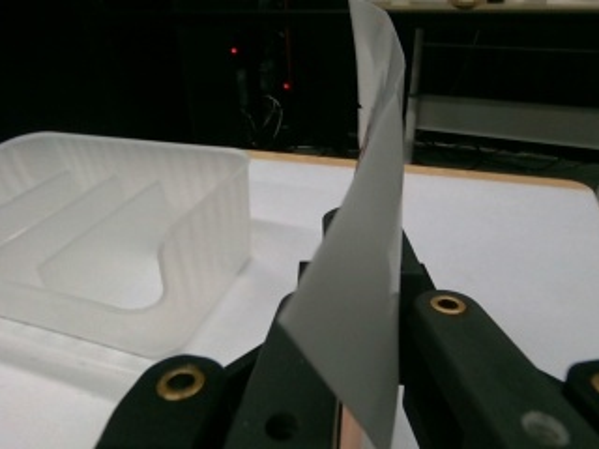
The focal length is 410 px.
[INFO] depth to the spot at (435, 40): 160.9 centimetres
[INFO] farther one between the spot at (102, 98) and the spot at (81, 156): the spot at (102, 98)
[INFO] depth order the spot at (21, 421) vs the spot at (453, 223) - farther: the spot at (453, 223)
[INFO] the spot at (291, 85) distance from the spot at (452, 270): 190.5 centimetres
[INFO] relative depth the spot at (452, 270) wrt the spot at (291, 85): -174.6 centimetres
